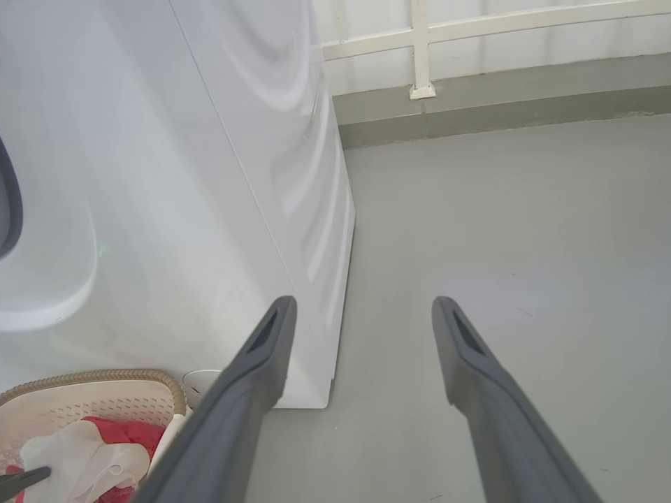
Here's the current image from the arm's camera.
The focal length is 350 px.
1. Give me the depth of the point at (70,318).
Roughly 12.7 in.
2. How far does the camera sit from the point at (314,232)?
Roughly 16.2 in.
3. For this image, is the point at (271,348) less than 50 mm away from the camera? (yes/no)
No.
